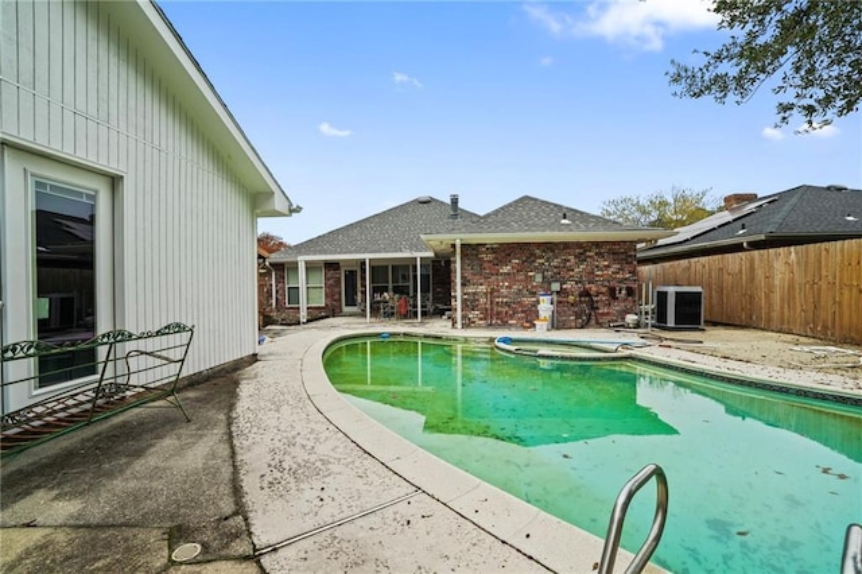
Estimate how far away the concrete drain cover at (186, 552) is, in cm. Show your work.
Opposite edges: (171, 555), (202, 549)
Actual size ≈ 15.3 cm
Size in the image = √((202 − 171)² + (555 − 549)²) = 32 px
Focal length ≈ 400 px
Distance = focal length × actual size ÷ size in the image = 400 × 15.3 ÷ 32 = 191.2 cm
